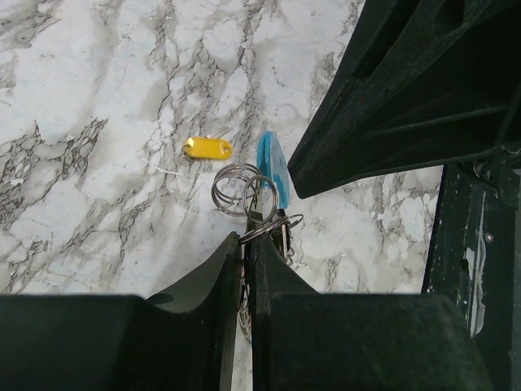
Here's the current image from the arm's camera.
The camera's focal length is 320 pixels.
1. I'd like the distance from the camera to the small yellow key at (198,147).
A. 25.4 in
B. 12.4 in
B
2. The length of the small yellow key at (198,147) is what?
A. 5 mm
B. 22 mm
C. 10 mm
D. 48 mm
D
